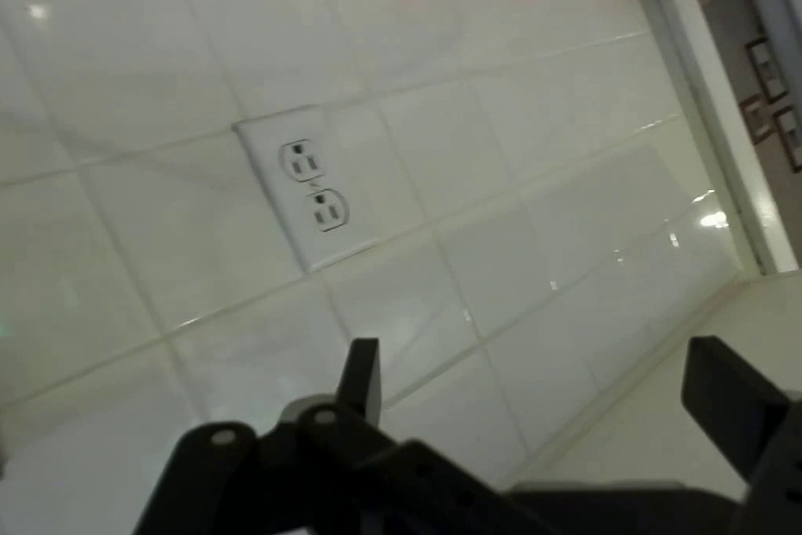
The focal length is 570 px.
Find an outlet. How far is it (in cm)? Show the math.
Location: (323, 216)
Edge pixels: (275, 115), (345, 257)
Apparent span = √((345 − 275)² + (257 − 115)²) = 158 px
True span ≈ 12.1 cm
Distance from the camera = focal length × true span ÷ apparent span = 570 × 12.1 ÷ 158 = 43.7 cm
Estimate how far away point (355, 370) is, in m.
0.135
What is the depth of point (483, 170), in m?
0.551
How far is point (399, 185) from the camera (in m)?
0.494
